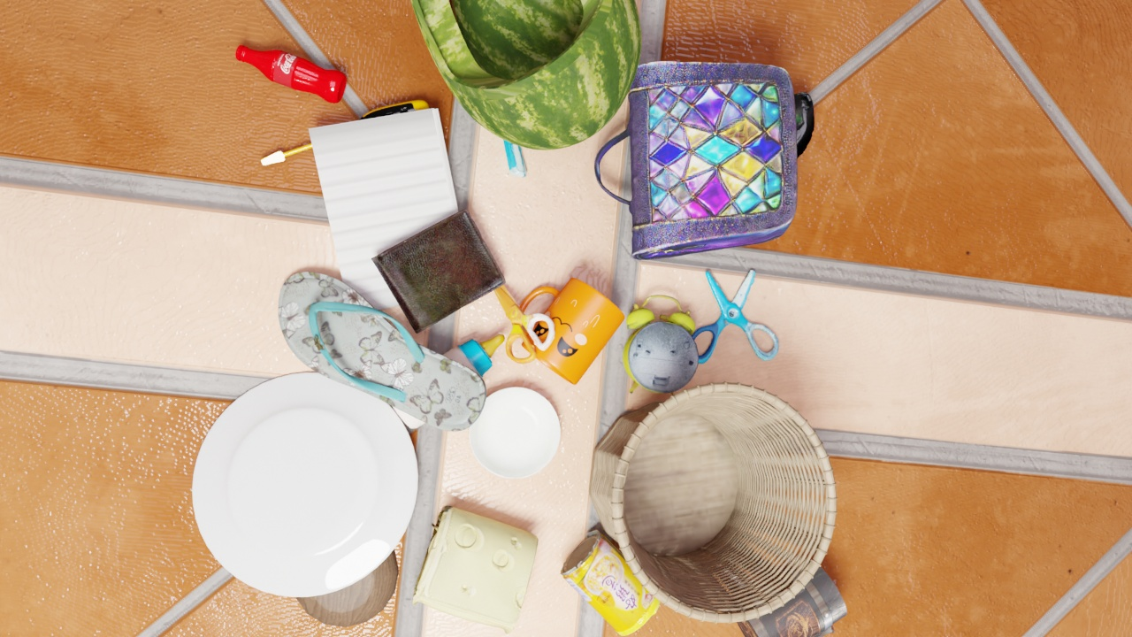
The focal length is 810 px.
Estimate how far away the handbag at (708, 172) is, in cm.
91.6
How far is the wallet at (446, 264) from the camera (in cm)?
91.3
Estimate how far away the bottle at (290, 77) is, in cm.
90.6
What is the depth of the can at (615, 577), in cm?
92.2
